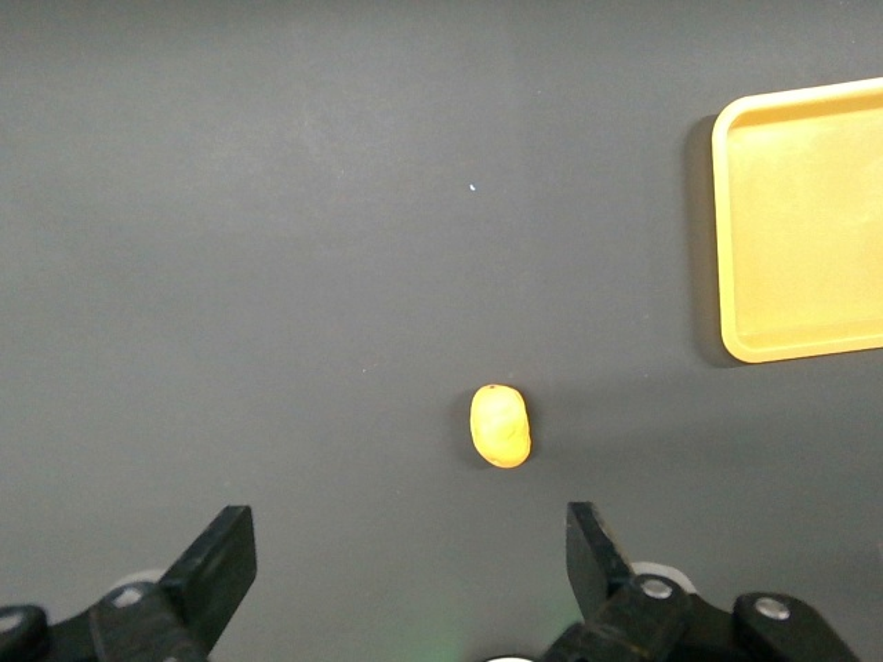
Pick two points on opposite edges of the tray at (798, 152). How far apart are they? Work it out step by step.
Actual span ≈ 26.3 cm
Edges: (796, 90), (809, 354)
Span in the image = sqrt((809 - 796)^2 + (354 - 90)^2) = 264 px
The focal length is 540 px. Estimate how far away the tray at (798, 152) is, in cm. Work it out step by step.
Distance from the camera = focal length * actual span / span in the image = 540 * 26.3 / 264 = 53.8 cm
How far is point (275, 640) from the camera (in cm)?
66.1
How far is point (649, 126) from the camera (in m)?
0.534
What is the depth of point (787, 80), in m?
0.523
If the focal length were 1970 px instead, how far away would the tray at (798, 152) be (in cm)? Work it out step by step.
Distance from the camera = focal length * actual span / span in the image = 1970 * 26.3 / 264 = 196.3 cm
